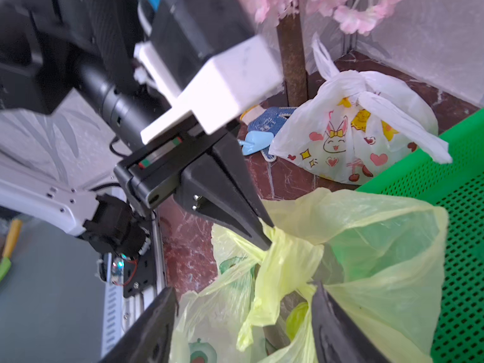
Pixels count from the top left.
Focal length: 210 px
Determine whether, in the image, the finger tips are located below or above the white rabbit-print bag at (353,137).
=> Below.
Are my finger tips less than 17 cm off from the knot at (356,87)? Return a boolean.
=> False
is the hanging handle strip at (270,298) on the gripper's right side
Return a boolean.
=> True
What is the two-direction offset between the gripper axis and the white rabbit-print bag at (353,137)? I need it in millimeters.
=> Right 194 mm; down 28 mm.
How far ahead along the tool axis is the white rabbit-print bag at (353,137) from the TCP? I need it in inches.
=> 12.0 in.
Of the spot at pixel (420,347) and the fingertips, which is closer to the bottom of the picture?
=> The spot at pixel (420,347).
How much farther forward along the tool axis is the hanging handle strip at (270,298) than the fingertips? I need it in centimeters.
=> 3.1 cm.
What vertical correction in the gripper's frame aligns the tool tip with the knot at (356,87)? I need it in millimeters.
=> Up 50 mm.
